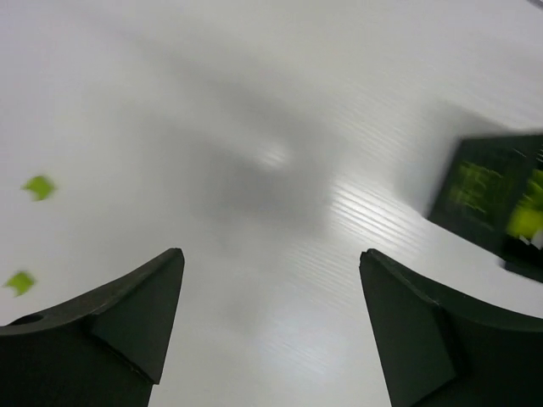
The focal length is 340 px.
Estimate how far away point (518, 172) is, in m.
0.191
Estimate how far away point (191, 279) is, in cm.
30.5
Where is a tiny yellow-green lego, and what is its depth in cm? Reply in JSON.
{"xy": [21, 281], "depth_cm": 31.1}
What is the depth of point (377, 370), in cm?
31.4
